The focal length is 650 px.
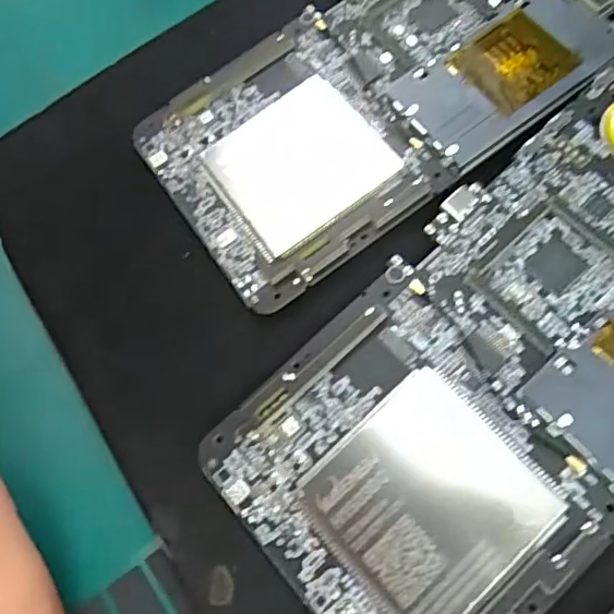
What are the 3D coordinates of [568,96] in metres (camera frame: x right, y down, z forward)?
(0.066, -0.053, 0.158)

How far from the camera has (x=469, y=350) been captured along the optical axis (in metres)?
0.14

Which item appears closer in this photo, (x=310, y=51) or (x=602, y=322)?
(x=602, y=322)

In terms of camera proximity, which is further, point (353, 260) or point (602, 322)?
point (353, 260)

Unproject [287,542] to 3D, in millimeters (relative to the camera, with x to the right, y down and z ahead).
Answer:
(-4, 50, 140)

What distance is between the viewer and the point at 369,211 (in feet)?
0.52

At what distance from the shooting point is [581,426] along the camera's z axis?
0.434 ft

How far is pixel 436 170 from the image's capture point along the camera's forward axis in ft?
0.53

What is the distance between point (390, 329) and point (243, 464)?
0.148 feet

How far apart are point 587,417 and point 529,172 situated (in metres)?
0.06

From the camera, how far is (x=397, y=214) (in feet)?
0.52

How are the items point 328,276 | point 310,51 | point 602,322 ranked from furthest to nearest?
point 310,51, point 328,276, point 602,322

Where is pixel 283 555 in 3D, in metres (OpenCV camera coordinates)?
(-0.005, 0.052, 0.139)

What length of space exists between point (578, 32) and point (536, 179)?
0.144 feet

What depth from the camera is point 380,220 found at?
16.0 cm

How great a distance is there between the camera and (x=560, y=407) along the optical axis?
0.13m

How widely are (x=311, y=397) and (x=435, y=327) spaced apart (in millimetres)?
33

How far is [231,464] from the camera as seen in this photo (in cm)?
14.7

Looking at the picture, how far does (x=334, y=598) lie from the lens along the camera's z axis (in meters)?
0.14

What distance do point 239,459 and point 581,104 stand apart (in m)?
0.12

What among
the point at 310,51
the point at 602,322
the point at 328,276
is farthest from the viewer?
the point at 310,51

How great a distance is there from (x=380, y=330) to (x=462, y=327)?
0.02 m

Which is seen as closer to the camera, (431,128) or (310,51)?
(431,128)
